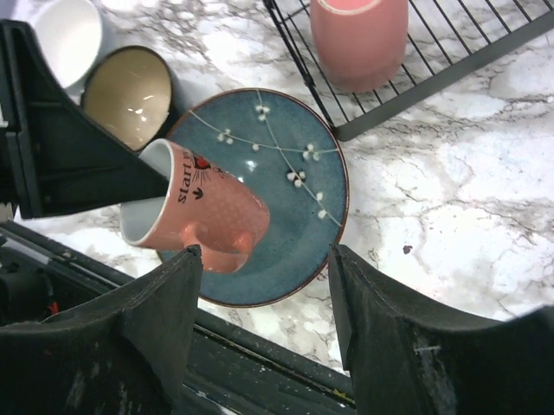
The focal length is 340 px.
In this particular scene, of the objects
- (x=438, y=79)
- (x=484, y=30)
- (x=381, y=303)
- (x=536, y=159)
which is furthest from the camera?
(x=484, y=30)

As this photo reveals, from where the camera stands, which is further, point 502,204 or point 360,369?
point 502,204

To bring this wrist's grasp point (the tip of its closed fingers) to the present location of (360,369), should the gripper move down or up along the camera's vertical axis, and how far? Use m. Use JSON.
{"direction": "down", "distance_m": 0.026}

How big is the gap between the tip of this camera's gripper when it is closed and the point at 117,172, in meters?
0.123

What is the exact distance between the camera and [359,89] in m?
0.323

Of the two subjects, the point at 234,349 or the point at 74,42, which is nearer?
the point at 234,349

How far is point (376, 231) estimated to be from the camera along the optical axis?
0.341m

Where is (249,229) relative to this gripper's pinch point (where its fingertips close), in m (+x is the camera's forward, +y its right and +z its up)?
(0.080, -0.014, 0.006)

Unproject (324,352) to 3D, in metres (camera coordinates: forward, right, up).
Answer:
(0.347, 0.046, -0.146)

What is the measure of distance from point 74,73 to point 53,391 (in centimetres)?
48.0

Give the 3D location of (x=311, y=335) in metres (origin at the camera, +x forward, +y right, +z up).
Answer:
(0.352, 0.033, -0.130)

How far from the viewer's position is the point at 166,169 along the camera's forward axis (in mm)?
232

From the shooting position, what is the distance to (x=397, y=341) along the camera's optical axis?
0.066m

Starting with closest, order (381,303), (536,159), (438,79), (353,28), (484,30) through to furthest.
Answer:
(381,303), (353,28), (438,79), (536,159), (484,30)

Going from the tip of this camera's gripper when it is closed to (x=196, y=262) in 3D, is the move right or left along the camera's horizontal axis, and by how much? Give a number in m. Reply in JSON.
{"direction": "left", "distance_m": 0.028}

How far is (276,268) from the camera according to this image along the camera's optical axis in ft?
1.049

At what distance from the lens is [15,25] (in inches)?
6.14

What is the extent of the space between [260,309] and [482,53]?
31.6cm

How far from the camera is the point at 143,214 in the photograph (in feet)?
0.745

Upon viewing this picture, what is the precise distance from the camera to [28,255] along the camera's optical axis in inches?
18.60

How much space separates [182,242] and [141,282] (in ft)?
0.322

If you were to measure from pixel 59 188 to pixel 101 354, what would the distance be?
164 mm

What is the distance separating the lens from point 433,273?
323mm

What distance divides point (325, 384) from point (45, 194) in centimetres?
30.3

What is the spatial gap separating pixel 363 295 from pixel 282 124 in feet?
0.858

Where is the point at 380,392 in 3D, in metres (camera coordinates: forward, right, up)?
(0.079, 0.024, -0.043)

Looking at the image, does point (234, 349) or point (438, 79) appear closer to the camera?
point (438, 79)
